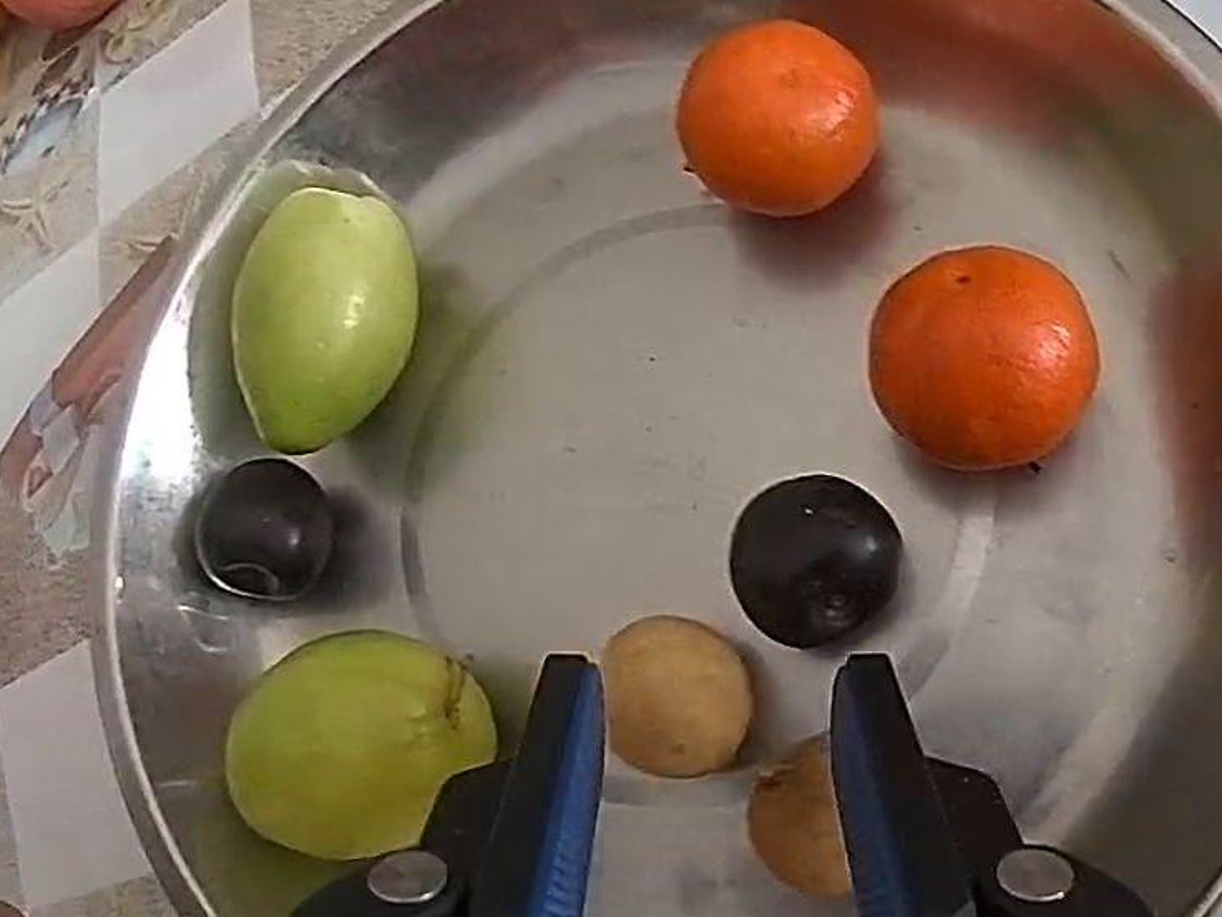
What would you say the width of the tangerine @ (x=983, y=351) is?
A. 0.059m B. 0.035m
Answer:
B
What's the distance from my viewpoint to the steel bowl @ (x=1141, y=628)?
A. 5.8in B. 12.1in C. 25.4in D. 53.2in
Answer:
A
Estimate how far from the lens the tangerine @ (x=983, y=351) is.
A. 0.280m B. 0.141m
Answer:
B
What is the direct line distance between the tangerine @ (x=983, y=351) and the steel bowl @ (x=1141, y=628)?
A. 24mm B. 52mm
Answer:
B
